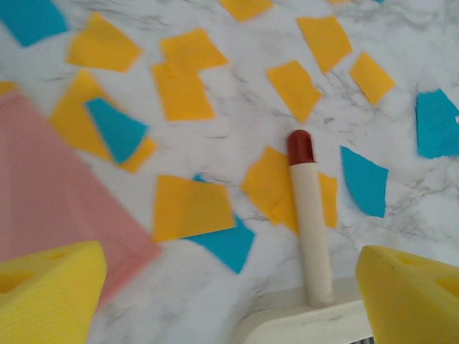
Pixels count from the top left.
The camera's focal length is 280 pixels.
Question: gripper aperture needed for the red cap? No need to be exact.
Answer: 0.02 meters.

Question: Which of the two, the red cap or the pink dustpan, is further from the camera?
A. the red cap
B. the pink dustpan
Answer: A

Question: how long is the red cap
No need to be exact.
Answer: 0.03 meters.

